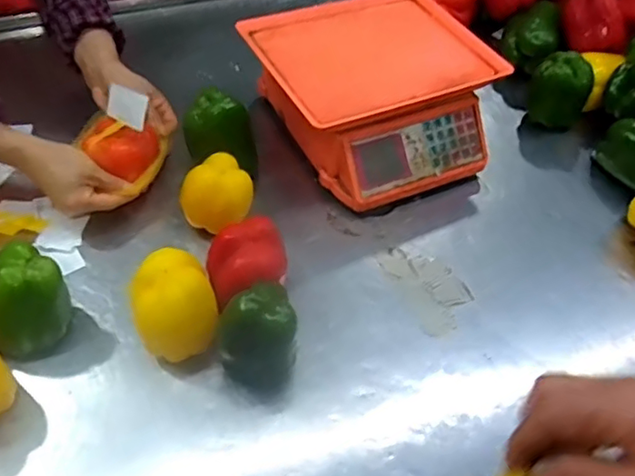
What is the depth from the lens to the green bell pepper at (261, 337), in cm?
55.9
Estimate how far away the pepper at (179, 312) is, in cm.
57.8
